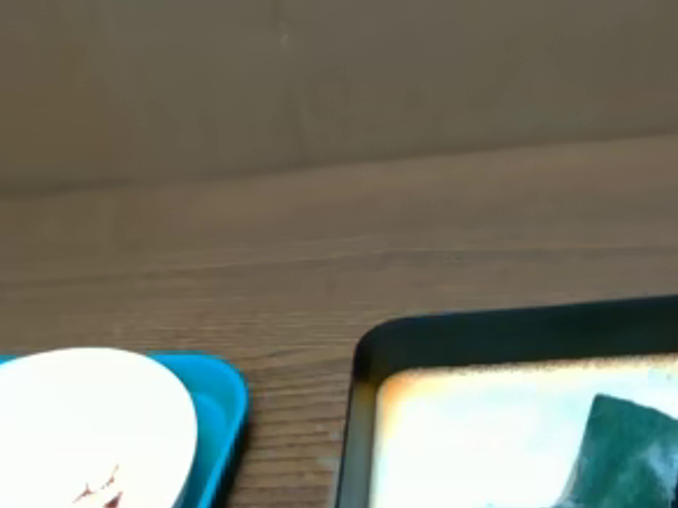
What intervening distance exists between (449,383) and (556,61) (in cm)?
31.9

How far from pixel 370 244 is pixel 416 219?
0.045 metres

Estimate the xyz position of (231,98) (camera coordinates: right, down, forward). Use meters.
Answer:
(-0.092, -0.133, 0.632)

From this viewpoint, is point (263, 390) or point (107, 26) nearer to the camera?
point (263, 390)

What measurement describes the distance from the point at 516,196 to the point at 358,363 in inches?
9.46

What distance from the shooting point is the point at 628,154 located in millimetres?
575

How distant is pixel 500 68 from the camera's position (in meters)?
0.584

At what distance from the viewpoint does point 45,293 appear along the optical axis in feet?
1.772

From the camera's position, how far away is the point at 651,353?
1.155 feet

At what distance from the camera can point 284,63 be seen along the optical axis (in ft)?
1.997

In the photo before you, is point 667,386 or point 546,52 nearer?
point 667,386

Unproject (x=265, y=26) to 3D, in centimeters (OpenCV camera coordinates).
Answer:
(-5.9, -18.3, 59.4)

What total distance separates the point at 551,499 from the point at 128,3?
495 millimetres

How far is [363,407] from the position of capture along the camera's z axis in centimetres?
35.2

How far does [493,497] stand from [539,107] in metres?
0.374

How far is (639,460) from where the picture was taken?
0.279 metres

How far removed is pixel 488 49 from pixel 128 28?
295 millimetres

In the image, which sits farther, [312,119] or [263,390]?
[312,119]

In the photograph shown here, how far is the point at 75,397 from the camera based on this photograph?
399mm

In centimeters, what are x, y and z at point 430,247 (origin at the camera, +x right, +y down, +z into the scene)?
(6.0, -0.5, 50.4)

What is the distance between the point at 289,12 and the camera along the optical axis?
58.5 centimetres

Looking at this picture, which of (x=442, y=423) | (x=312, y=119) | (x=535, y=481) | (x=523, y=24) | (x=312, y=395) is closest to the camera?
(x=535, y=481)

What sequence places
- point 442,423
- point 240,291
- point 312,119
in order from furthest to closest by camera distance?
point 312,119, point 240,291, point 442,423
